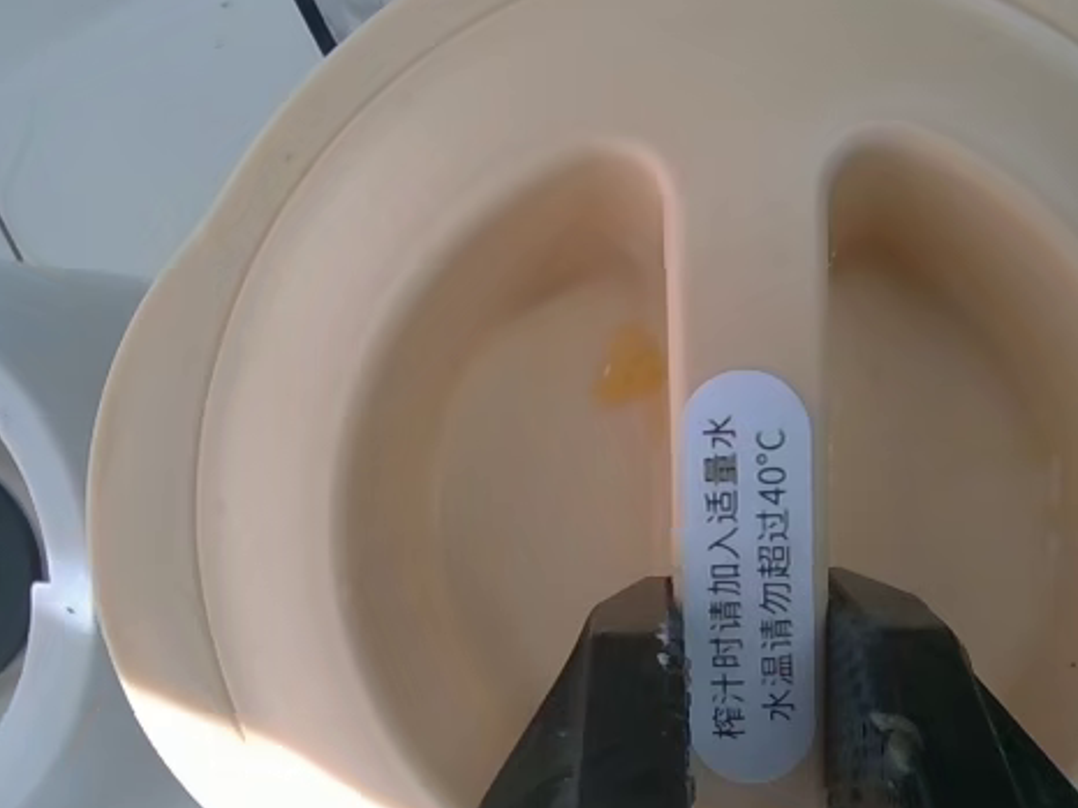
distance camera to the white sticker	8.7 cm
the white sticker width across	1.2 cm
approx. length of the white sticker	4.0 cm
